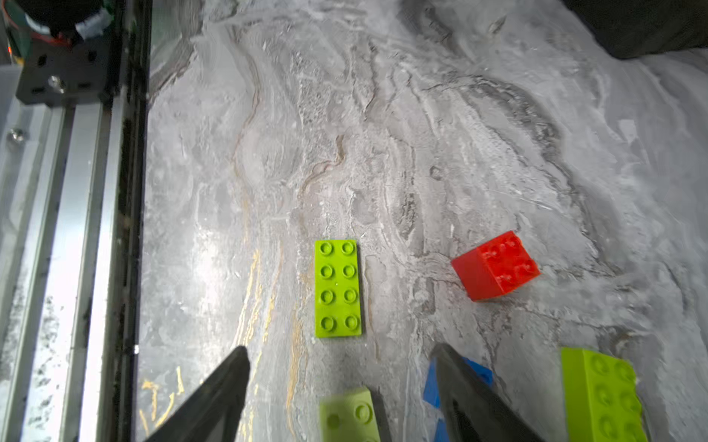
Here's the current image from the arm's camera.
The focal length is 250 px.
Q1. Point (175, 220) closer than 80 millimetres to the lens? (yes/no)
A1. no

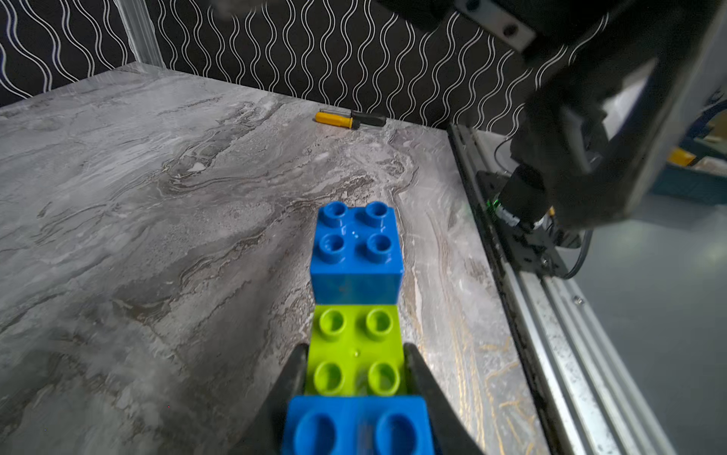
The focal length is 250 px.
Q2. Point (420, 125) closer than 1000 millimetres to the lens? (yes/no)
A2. yes

